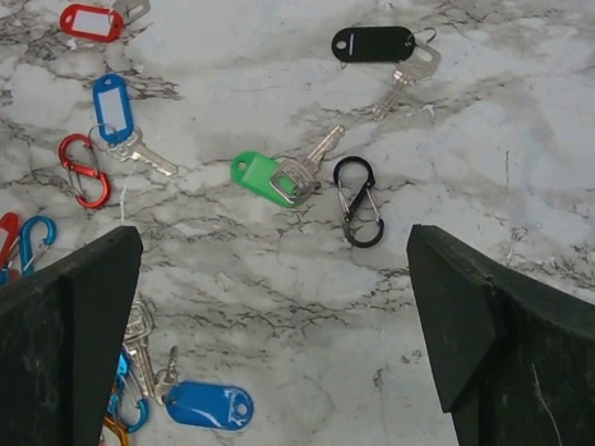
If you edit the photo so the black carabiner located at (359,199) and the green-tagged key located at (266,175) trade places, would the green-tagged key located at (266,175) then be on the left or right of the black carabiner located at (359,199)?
right
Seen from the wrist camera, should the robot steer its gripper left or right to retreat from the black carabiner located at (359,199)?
left
